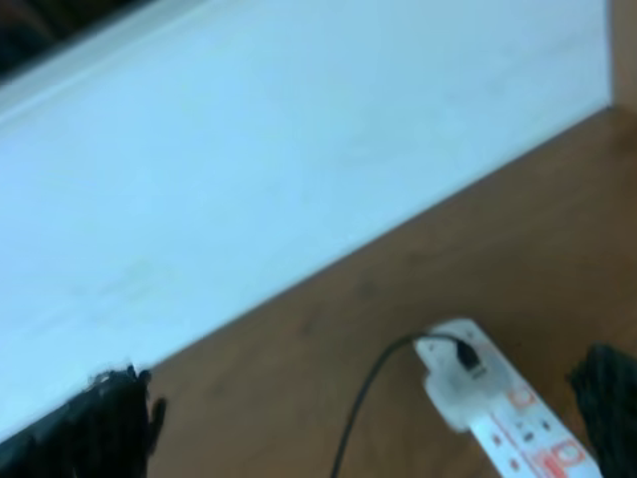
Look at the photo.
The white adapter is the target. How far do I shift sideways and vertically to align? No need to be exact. Right: 118 mm / down: 208 mm.
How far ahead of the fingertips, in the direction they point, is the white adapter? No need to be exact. 200 mm.
